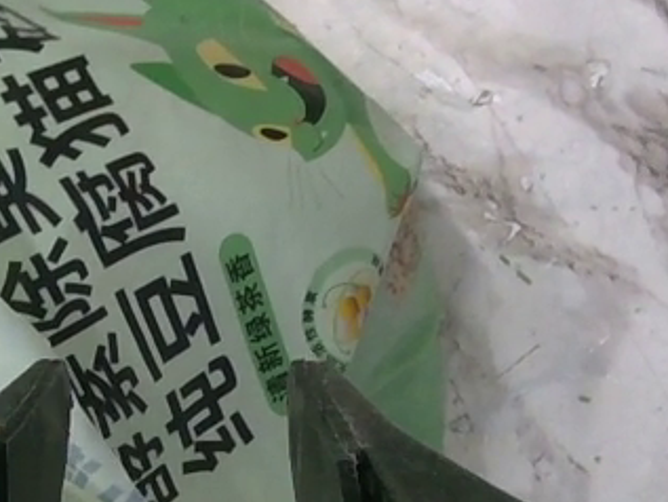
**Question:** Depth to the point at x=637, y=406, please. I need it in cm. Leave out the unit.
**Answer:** 32.8

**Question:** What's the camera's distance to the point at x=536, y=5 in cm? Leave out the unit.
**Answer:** 36.6

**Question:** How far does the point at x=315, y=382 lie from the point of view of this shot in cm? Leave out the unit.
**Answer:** 13.1

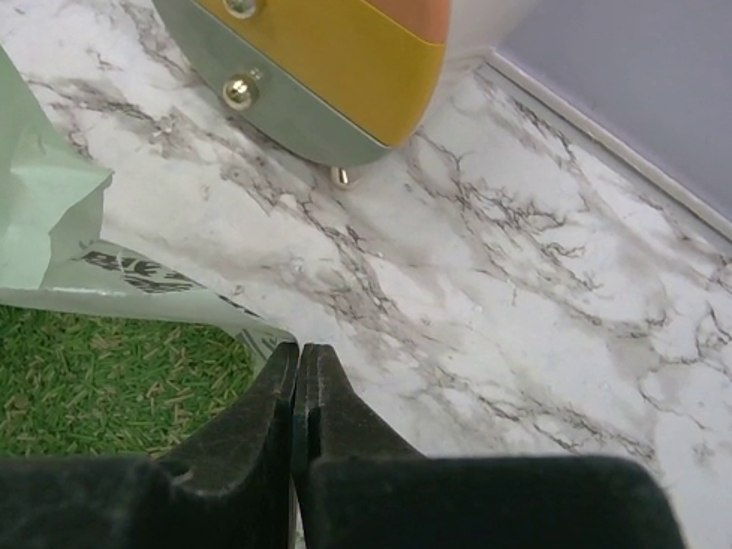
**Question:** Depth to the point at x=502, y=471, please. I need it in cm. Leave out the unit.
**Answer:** 3.4

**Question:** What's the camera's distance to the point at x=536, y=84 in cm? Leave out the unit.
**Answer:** 52.2

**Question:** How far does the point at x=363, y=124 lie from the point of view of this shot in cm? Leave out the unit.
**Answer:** 34.8

